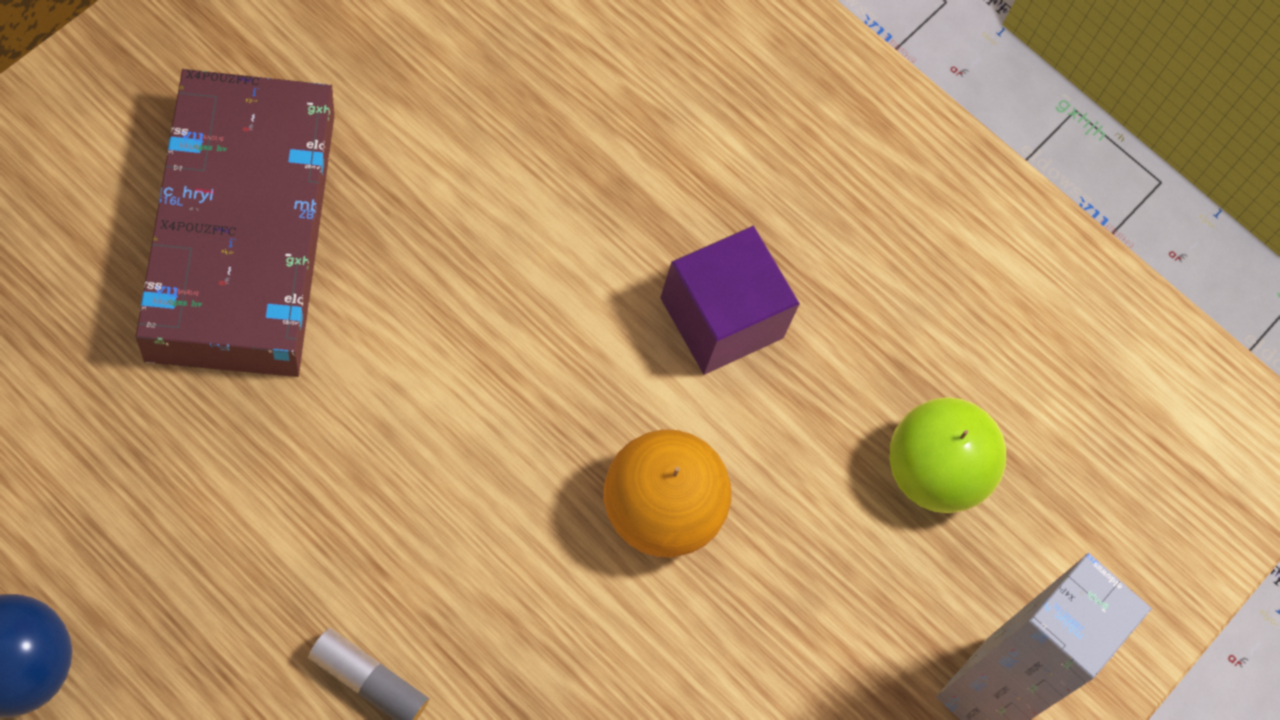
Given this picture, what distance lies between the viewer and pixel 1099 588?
3.153ft

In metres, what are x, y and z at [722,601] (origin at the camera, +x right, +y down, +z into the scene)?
(0.049, 0.143, 1.128)

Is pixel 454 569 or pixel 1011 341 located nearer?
pixel 454 569

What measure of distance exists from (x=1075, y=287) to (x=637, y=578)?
349mm

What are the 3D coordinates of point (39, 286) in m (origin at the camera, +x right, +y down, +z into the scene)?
(-0.363, -0.044, 1.154)

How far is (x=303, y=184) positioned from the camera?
1153 millimetres

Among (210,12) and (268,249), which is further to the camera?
(210,12)

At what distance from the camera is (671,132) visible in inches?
48.88

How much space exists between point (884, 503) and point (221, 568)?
0.397 meters

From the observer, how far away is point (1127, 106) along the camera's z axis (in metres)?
2.300

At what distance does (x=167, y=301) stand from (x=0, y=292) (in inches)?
4.51

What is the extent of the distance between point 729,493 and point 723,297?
0.120 m

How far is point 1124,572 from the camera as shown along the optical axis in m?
1.163

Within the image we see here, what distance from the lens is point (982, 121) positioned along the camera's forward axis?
7.600ft

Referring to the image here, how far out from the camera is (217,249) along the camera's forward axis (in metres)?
1.131

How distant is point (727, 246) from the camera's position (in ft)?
3.776

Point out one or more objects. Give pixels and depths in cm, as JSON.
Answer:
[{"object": "box", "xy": [237, 224], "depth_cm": 113.8}]
